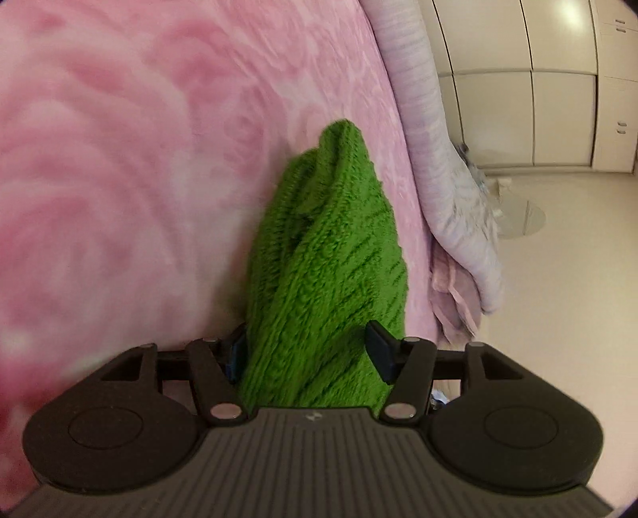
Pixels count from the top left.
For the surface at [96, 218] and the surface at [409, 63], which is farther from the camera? the surface at [409, 63]
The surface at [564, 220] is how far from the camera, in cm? ~163.8 centimeters
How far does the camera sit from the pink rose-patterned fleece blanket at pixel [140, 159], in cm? ~8.8 centimeters
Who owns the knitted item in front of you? I can't tell from the image.
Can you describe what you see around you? A green knitted item lies between my gripper's two black fingers, on pink fabric with a rose pattern. A pale, rolled or bunched-up fabric runs along the far edge. Beyond it are a light-coloured floor and cream cabinets with drawers.
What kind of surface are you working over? It's a soft pink fabric surface with a rose pattern, probably a bed.
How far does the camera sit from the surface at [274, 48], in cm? ~17.9 centimeters
